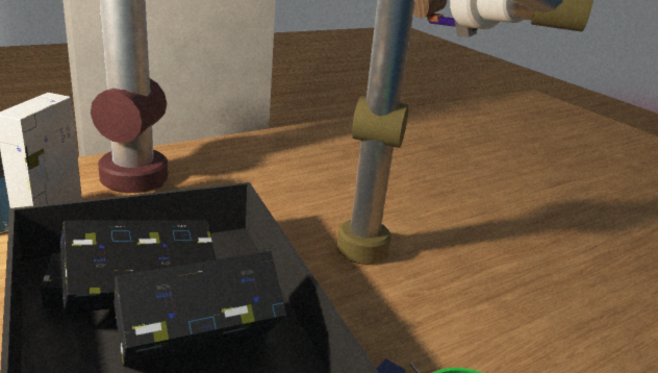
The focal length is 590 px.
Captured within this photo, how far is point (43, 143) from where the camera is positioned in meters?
0.727

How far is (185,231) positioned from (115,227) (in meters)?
0.080

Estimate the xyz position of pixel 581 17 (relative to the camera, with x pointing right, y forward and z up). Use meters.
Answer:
(0.297, 0.695, 0.199)

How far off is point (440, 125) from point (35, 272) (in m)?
0.898

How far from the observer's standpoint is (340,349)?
581 millimetres

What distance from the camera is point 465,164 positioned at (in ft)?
3.767

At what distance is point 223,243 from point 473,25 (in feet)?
1.519

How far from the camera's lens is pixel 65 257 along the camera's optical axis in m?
0.622

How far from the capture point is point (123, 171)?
2.980 feet

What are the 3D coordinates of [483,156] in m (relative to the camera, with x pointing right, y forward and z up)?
(0.312, 1.190, 0.060)

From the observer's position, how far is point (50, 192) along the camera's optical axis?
759 mm

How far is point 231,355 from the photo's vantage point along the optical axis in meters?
0.623

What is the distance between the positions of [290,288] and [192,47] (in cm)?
113.5

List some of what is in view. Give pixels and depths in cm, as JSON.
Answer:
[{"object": "box", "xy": [123, 253], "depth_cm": 65.0}]

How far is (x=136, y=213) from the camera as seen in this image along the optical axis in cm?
77.2
